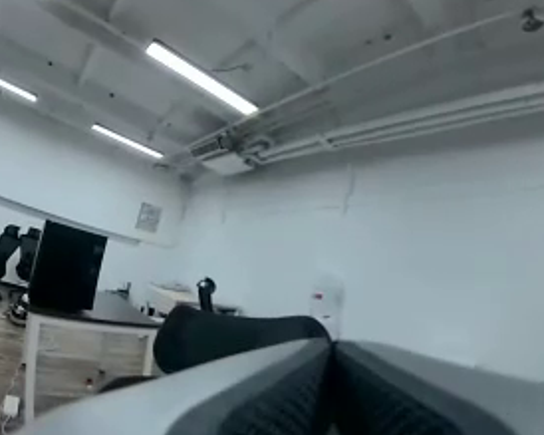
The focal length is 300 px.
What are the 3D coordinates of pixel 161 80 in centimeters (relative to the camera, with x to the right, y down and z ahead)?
(-157.4, -185.7, 386.4)

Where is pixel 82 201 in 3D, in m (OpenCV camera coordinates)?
(-3.429, -0.230, 5.108)

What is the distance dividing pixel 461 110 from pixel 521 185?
0.856m

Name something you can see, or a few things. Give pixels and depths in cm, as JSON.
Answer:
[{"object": "wall sign", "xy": [145, 215], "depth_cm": 582.1}]

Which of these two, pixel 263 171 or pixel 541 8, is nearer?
pixel 541 8

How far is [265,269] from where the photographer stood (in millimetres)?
4080

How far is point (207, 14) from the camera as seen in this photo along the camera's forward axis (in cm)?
279.4

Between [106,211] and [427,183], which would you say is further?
[106,211]

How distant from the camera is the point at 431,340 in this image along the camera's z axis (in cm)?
227.6

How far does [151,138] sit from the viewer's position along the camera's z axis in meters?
5.065

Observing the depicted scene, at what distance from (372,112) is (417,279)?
200.4 centimetres

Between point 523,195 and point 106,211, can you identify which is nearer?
point 523,195

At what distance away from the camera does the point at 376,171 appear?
10.575 ft

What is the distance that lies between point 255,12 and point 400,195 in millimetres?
2446

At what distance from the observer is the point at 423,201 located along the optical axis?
269.7 centimetres

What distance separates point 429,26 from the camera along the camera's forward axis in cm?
230.1

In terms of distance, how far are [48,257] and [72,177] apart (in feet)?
13.660

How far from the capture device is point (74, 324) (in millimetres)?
1561
